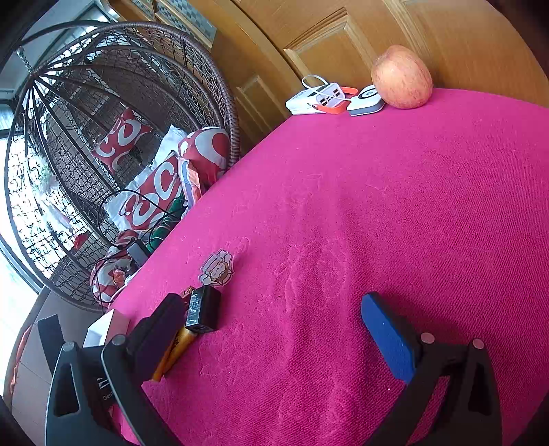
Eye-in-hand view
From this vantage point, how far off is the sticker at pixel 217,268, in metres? 0.207 metres
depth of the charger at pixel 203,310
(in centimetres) 17.7 centimetres
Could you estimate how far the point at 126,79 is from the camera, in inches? 24.0 inches
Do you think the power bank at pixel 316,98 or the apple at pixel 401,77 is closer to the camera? the apple
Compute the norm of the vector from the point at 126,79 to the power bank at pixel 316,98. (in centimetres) 93.4 centimetres
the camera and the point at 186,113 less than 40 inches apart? yes
